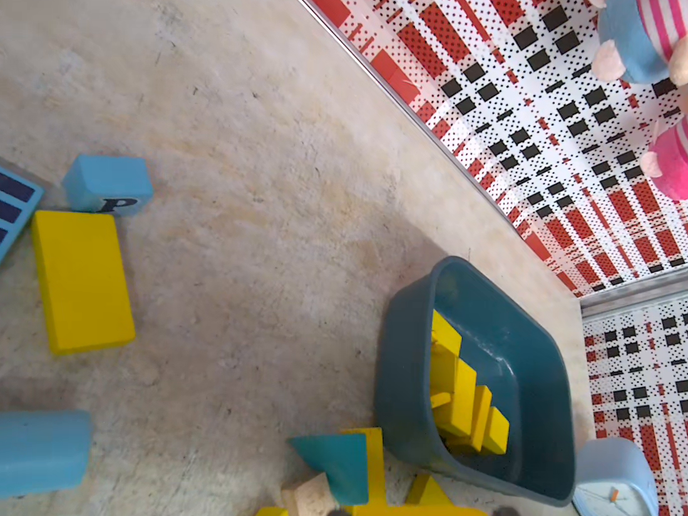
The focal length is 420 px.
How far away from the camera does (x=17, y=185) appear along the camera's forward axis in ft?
0.716

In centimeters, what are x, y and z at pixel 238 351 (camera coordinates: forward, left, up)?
(27.1, 6.2, -5.5)

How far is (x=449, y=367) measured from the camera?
351 mm

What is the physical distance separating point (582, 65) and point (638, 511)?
50.0 centimetres

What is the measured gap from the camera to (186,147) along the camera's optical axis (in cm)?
29.5

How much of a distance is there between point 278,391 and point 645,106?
519mm

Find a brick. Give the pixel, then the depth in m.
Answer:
[82,282], 0.219 m

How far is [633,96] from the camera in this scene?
1.536ft

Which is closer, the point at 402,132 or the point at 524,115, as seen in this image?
the point at 402,132

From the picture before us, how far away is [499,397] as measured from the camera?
1.436 ft

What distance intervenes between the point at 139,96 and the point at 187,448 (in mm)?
195

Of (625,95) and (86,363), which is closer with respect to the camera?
(86,363)

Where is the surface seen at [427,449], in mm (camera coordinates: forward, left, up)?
(271, -58, -121)

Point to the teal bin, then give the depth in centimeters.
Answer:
(396, 363), 31.0 centimeters

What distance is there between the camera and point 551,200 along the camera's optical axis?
625mm

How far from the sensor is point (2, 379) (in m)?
0.202

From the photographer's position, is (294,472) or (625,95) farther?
(625,95)

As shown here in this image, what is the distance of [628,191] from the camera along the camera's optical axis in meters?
0.575

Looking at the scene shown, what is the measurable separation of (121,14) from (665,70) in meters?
0.405
